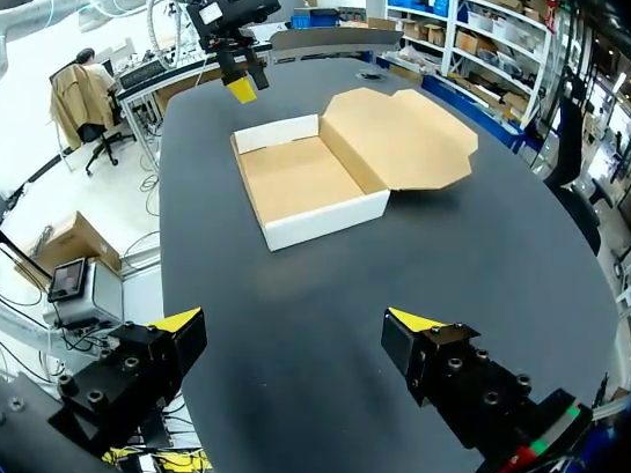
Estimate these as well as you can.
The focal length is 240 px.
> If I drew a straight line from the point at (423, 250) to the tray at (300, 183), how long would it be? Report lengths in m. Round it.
About 0.18 m.
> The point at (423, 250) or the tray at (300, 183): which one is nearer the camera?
The point at (423, 250).
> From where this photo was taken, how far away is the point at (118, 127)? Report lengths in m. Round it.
About 2.01 m.
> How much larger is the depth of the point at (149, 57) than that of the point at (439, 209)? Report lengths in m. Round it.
About 0.98 m.
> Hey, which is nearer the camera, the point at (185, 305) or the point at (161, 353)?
The point at (161, 353).
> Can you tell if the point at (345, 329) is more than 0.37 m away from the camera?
No.
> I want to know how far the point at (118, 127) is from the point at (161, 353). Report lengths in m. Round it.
About 3.30 m.
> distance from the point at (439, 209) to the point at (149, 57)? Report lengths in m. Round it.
About 2.35 m.
